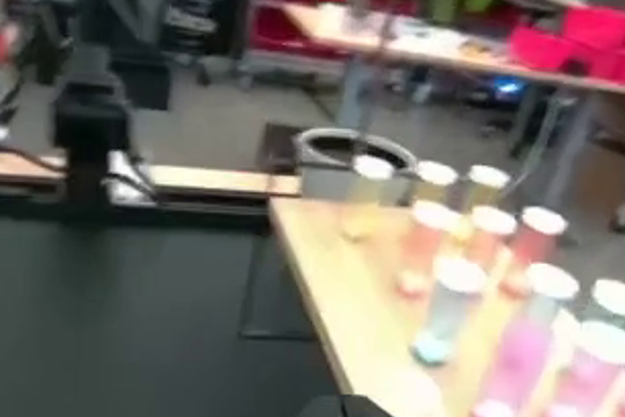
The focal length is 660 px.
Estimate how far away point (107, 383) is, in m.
0.552
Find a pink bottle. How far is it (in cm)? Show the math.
Pixel: (517, 368)
Edges: (500, 341), (547, 360)
Size in the image = sqrt((547 - 500)^2 + (360 - 341)^2) = 51 px
Physical size ≈ 2.4 cm
Distance from the camera = focal length * physical size / size in the image = 660 * 2.4 / 51 = 31.1 cm
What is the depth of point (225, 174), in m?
0.964
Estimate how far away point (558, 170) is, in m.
3.412
